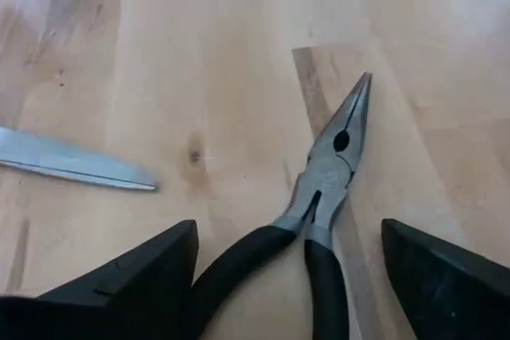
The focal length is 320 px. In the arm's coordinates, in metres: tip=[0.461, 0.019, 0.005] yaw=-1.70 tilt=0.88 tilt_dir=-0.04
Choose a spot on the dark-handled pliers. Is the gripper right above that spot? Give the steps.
Dark-handled pliers: at (321, 186)
Going straight down, the gripper lands at: (289, 230)
Error right in the picture: about 0.012 m
Error up in the picture: about 0.017 m
Picture right, in the arm's axes = (cos(yaw), sin(yaw)) = (cos(-1.70), sin(-1.70)) = (-0.129, -0.992)
Picture up, in the arm's axes = (-sin(yaw), cos(yaw)) = (0.992, -0.129)
Move = error right * picture right + error up * picture up = 0.012 * (-0.129, -0.992) + 0.017 * (0.992, -0.129) = (0.015, -0.014) m
Target = tip + move = (0.461, 0.019) + (0.015, -0.014) = (0.476, 0.005) m
Length of the move = sqrt(0.015^2 + (-0.014)^2) = 0.021 m
Lined up (within 0.02 m)? 0.021 >= 0.02, so no
